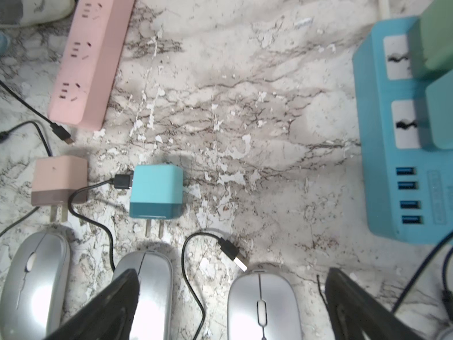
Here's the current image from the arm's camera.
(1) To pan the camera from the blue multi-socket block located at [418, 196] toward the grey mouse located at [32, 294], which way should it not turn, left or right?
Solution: Right.
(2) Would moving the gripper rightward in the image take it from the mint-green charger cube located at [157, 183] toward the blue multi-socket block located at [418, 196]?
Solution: Yes.
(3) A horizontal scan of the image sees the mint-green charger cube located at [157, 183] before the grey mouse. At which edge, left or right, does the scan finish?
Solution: Left.
